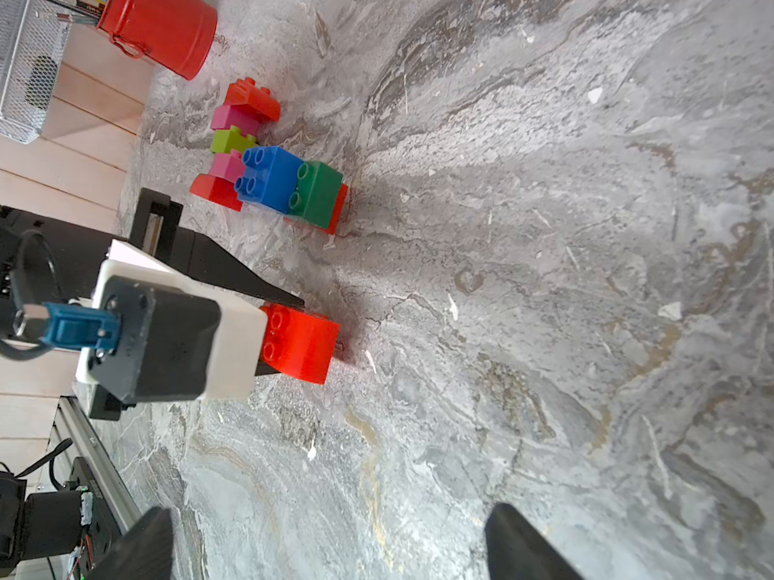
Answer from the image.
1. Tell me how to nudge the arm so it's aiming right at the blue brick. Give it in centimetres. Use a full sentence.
In the plane normal to the approach direction, the tool must move to align with the blue brick by 4.0 cm to the left and 3.2 cm up.
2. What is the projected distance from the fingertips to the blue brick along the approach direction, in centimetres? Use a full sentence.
Depth-wise, along the approach, the blue brick lies in front of the fingers by 17.8 cm.
